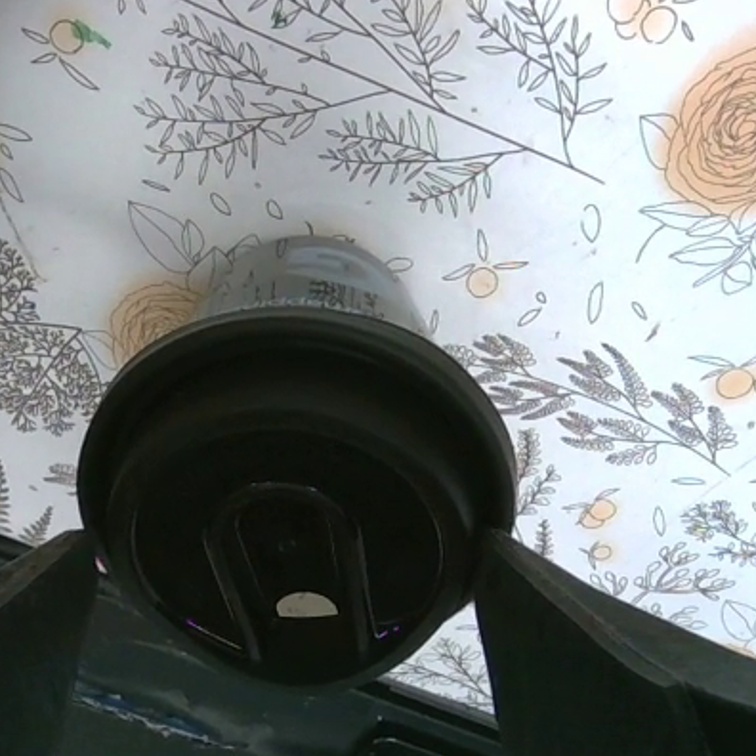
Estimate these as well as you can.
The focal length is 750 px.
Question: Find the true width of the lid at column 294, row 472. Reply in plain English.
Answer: The span of the lid at column 294, row 472 from edge to edge is 79 mm.

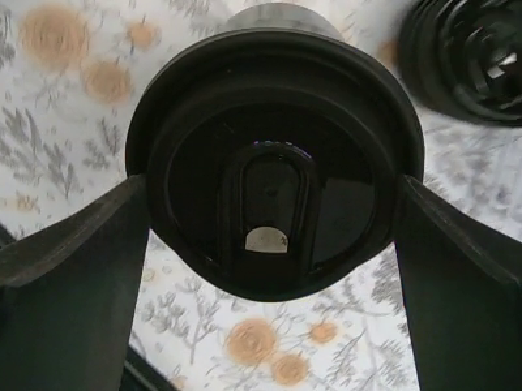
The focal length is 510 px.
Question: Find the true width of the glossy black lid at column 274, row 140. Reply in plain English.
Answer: The span of the glossy black lid at column 274, row 140 from edge to edge is 81 mm.

